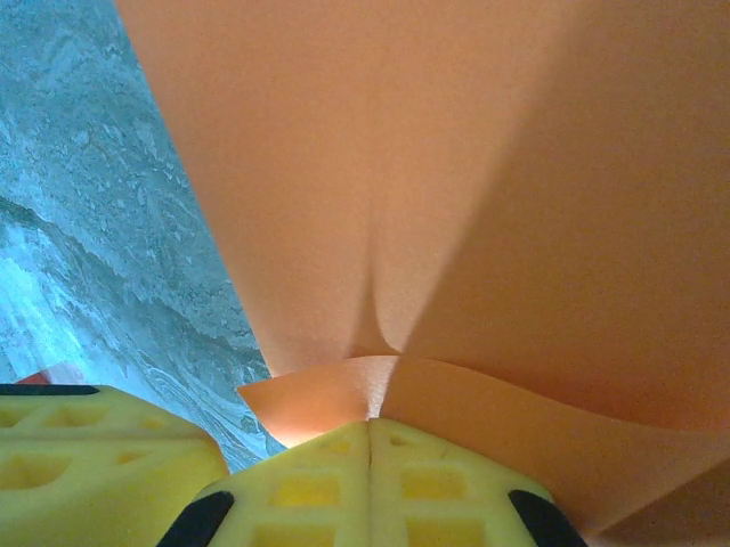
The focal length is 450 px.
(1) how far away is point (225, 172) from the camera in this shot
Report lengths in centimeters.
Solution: Estimated at 9.4 cm.
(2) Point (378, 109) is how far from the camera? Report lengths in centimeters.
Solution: It's roughly 6.4 cm from the lens.
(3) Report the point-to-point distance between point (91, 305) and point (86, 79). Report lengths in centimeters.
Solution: Around 11.5 cm.
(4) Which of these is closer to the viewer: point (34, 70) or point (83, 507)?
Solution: I'd say point (83, 507).
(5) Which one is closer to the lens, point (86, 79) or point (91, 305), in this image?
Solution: I'd say point (86, 79).
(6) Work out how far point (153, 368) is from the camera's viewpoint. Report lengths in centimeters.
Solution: 17.6 cm.
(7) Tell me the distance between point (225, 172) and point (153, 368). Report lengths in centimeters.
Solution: Roughly 11.5 cm in a straight line.
